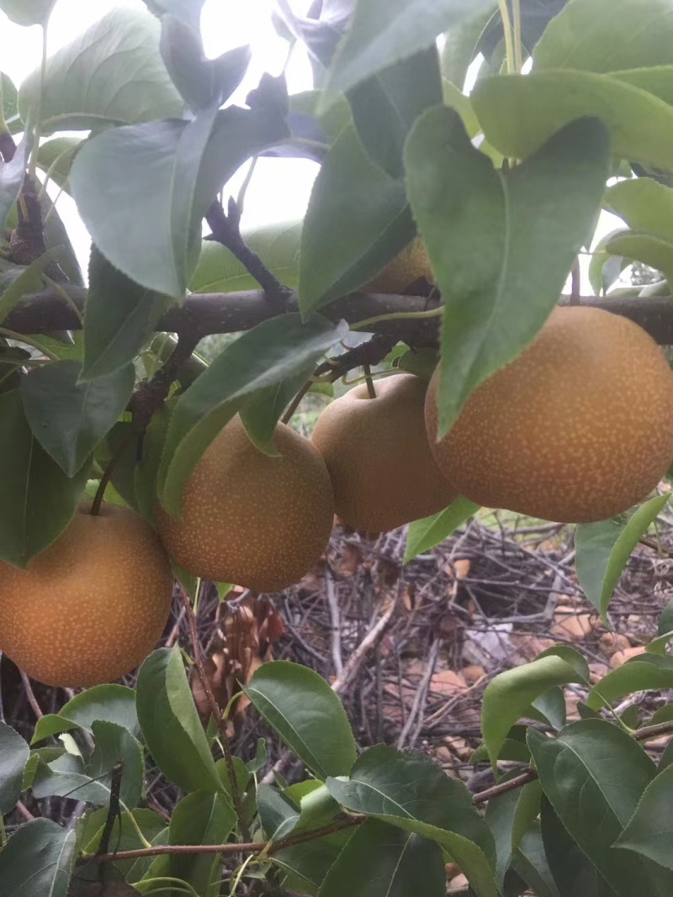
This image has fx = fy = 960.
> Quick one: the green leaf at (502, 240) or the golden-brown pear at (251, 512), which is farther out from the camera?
The golden-brown pear
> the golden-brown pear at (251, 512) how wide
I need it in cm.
8.6 centimetres
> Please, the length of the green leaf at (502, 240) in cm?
10.7 centimetres
